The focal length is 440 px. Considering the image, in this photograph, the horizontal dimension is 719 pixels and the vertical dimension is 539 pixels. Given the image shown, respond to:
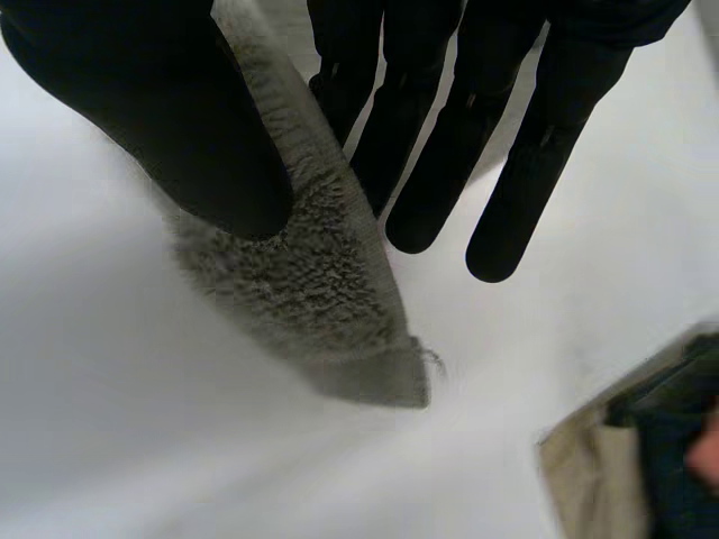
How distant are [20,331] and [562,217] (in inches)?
12.63

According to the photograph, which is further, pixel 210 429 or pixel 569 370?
pixel 569 370

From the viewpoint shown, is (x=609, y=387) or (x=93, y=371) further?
(x=609, y=387)

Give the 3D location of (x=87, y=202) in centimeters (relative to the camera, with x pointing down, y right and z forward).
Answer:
(-2.5, -10.5, 17.2)

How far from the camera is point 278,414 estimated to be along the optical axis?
19.6 centimetres

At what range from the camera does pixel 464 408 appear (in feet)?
0.806

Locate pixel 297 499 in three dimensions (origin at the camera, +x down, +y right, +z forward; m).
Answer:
(0.104, -0.026, 0.196)

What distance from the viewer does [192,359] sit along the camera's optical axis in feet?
0.599

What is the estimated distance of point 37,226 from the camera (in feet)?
0.544

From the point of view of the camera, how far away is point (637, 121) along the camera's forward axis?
1.332 ft

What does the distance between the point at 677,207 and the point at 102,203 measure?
1.516ft

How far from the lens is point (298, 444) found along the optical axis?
0.199 meters

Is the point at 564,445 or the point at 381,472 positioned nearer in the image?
the point at 381,472

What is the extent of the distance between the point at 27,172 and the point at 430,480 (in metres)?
0.227

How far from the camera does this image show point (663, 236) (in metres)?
0.381

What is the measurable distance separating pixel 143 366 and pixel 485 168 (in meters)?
0.217

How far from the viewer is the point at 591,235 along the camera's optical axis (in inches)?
13.06

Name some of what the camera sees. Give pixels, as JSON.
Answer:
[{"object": "towel", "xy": [327, 304]}]
